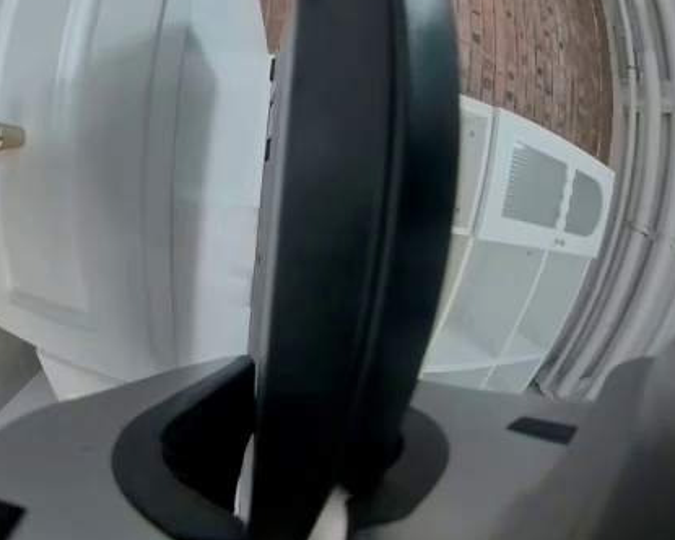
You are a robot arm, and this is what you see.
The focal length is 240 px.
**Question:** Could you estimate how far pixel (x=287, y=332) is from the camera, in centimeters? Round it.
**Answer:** 6 centimeters

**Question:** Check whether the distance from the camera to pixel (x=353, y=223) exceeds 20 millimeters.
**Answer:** Yes

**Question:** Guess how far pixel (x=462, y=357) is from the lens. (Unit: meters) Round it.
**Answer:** 0.77 meters

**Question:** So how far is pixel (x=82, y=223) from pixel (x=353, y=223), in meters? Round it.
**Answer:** 0.16 meters

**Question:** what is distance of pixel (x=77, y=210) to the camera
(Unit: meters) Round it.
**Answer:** 0.09 meters

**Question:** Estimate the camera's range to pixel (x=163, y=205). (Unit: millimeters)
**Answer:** 108 millimeters

